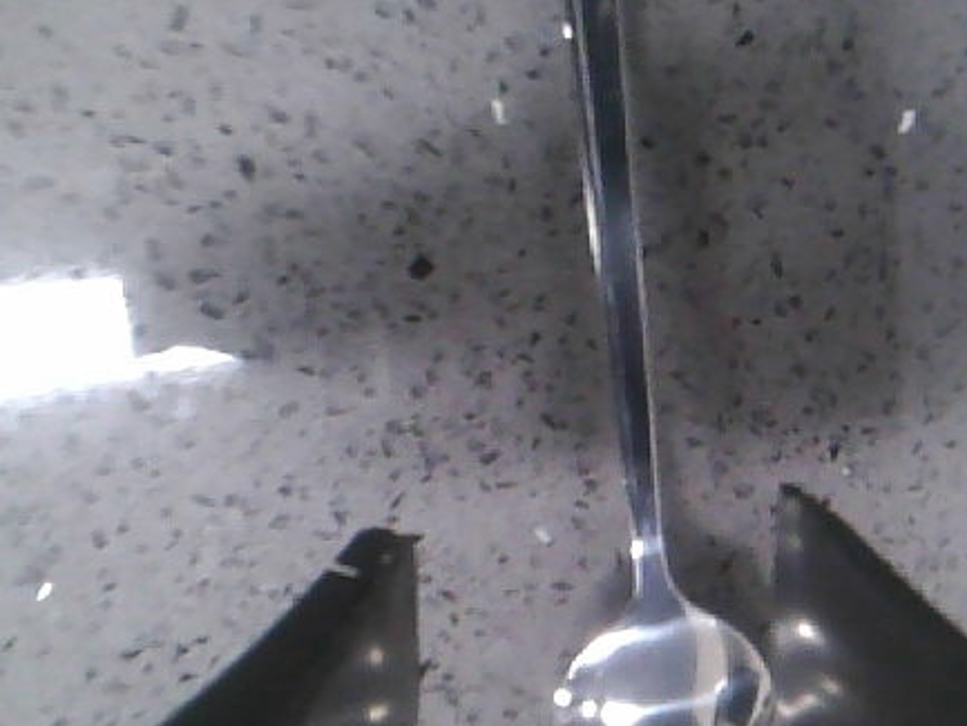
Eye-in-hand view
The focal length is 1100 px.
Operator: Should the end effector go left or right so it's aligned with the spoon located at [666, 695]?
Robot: Right, that's it.
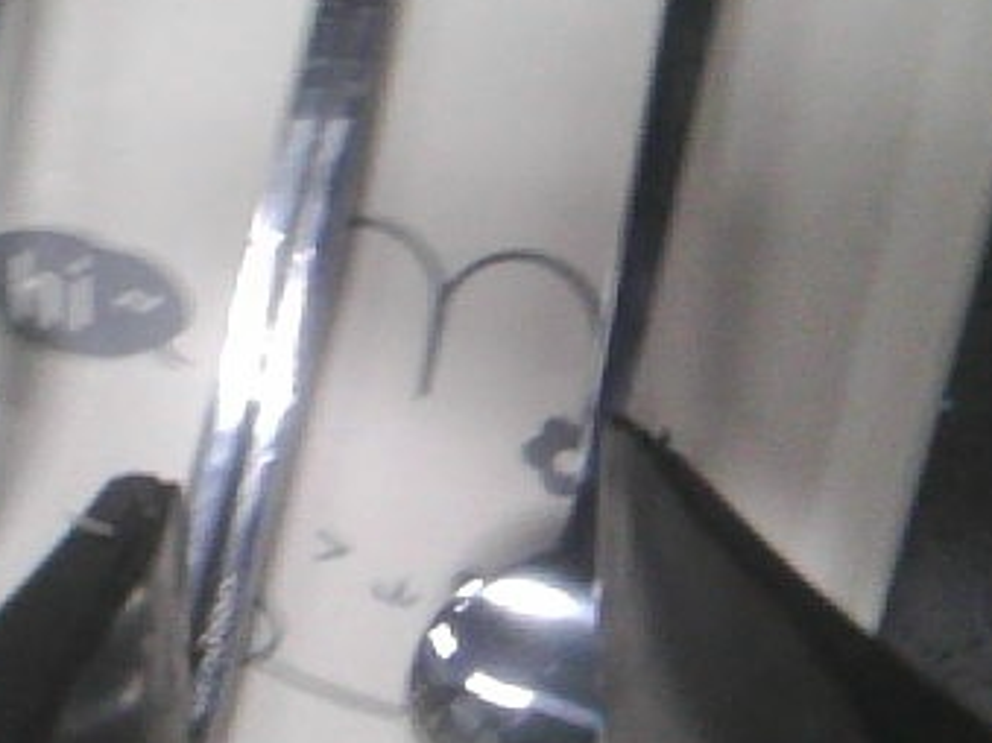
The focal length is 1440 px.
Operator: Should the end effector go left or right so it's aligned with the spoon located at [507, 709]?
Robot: Right, that's it.
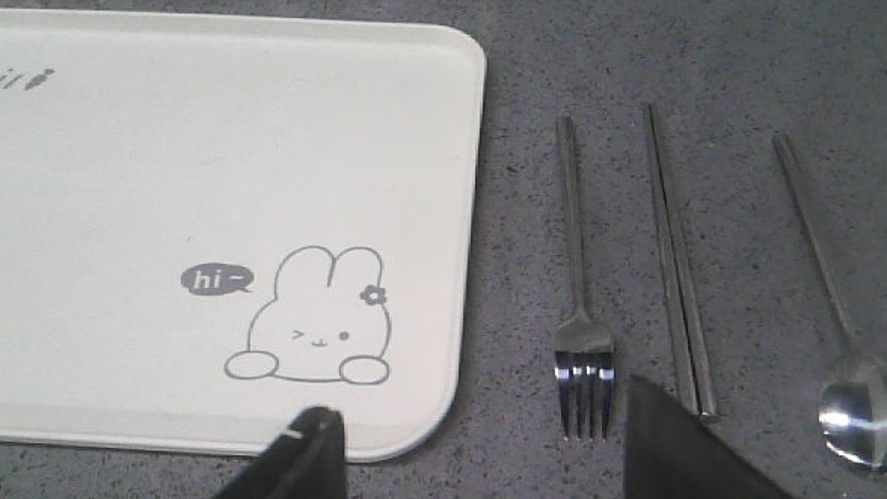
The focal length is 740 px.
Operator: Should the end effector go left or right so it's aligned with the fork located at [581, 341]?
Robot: Right, that's it.
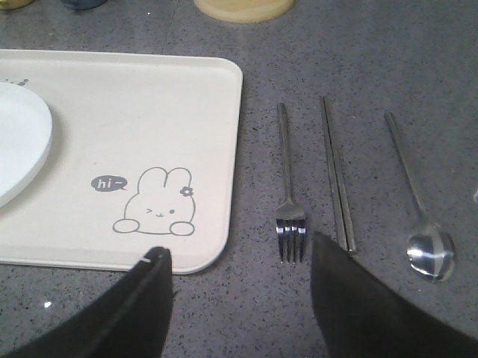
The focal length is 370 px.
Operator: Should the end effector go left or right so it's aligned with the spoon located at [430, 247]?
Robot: Right, that's it.
